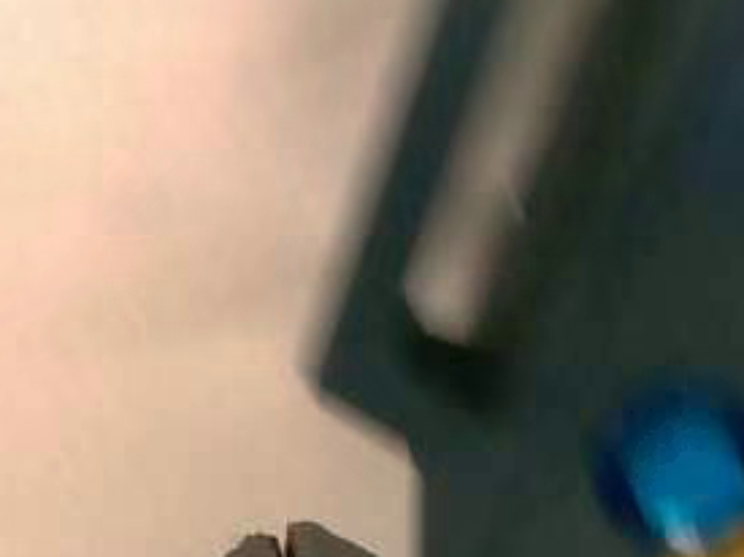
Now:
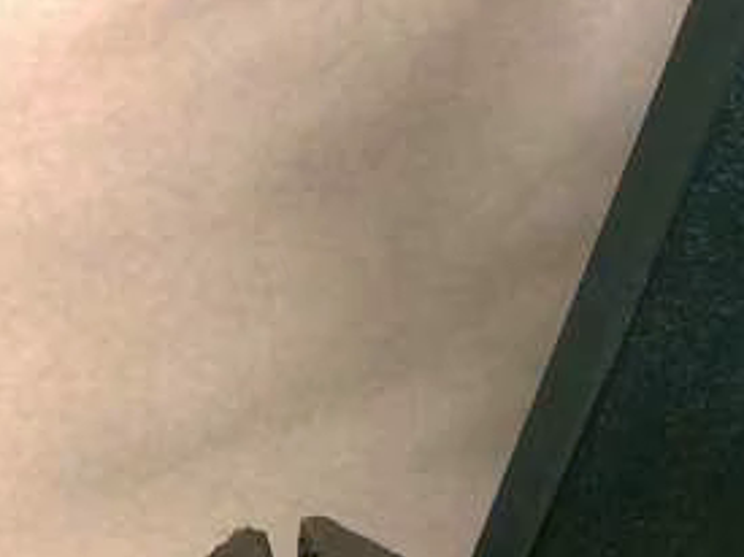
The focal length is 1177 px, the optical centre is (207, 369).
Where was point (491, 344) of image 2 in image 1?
[394, 75]
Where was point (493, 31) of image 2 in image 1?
out of view
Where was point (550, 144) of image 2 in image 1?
out of view
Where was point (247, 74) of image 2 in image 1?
out of view
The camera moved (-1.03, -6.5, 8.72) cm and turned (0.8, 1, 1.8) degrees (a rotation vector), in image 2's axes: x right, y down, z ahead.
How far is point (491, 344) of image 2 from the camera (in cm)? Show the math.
Match in image 1: (394, 75)
Lens distortion: small
Without the rotation = (394, 75) rotated by (-0.8, -1, -1.8) degrees = (363, 88)
Disparity in y = 88 - 344 = -256 px
Pixels from centre = 88 - 369 = -281 px
Depth = (focal length × move down - pixels from centre × move ahead) / disparity = (1177 × (-6.5) - (-281) × 8.72) / (-256) = (-7650.5 - (-2450.32)) / (-256) = -5200.18 / (-256) = 20.3 cm
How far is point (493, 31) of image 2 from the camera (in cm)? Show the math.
Match in image 1: out of view, so can't triangulate
Estimated depth ≈ 18.0 cm
